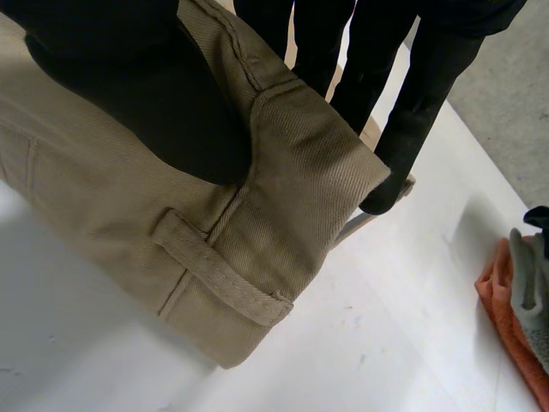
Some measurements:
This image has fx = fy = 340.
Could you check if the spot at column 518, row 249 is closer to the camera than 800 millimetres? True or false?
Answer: True.
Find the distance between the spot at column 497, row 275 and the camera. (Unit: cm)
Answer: 36.6
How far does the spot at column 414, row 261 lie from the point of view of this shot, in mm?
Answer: 321
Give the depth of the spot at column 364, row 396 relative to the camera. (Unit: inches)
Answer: 8.5
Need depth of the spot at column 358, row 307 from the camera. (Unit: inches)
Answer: 9.8
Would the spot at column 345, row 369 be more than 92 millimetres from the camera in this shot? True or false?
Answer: True.
